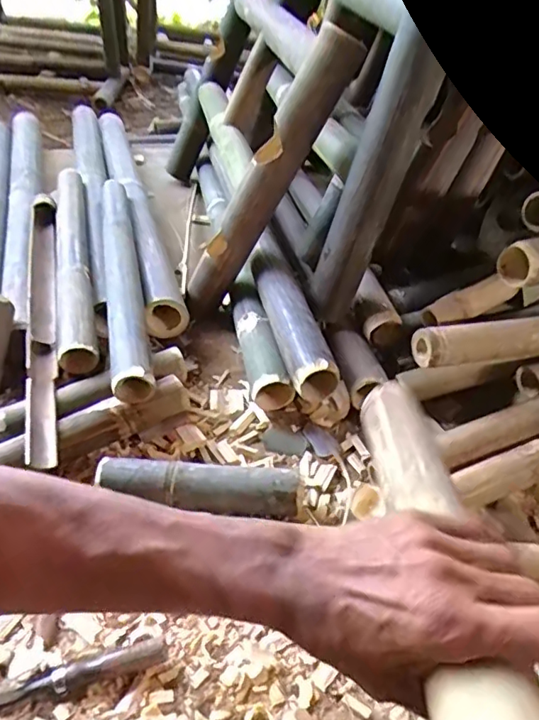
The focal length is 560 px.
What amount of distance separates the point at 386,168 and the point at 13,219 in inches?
29.83

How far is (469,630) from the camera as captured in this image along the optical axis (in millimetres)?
262

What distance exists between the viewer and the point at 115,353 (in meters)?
0.776

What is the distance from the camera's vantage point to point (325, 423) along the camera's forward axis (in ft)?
2.748

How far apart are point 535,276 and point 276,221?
1.959 feet

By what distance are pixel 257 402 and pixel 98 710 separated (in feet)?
1.430

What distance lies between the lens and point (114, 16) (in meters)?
2.162

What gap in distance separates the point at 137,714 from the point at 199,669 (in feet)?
0.231

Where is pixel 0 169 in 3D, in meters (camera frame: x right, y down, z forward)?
(-0.611, -0.433, 1.270)

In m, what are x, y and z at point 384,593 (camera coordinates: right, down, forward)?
(0.059, 0.119, 0.285)

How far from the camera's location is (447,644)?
0.862ft

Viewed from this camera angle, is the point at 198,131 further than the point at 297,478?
Yes

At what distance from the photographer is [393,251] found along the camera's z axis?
1.041 metres

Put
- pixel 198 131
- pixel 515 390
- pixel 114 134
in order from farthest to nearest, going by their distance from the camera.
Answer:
1. pixel 114 134
2. pixel 198 131
3. pixel 515 390

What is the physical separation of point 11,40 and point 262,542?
244.7 cm

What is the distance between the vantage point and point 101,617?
0.600m

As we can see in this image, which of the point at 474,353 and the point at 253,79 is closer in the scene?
the point at 474,353

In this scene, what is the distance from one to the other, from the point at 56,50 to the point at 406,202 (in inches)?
78.55

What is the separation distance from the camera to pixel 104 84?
2426 millimetres

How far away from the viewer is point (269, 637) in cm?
60.0

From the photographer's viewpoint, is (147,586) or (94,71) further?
(94,71)

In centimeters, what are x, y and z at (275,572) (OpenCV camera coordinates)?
(0.3, 11.7, 30.9)

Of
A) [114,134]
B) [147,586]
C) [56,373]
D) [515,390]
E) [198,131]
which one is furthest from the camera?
[114,134]
